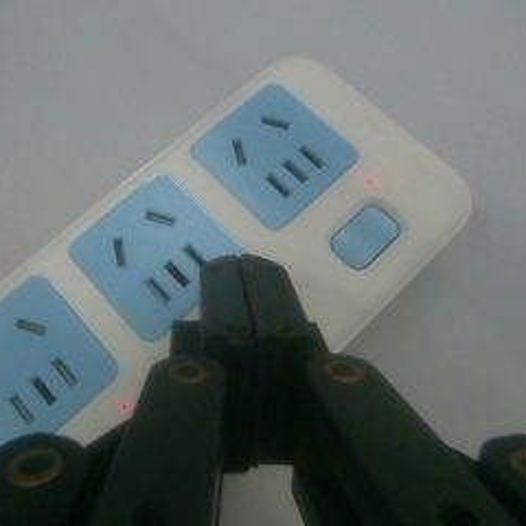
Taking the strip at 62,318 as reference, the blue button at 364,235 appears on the right side in the photo.
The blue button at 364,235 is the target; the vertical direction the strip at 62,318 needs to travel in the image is up.
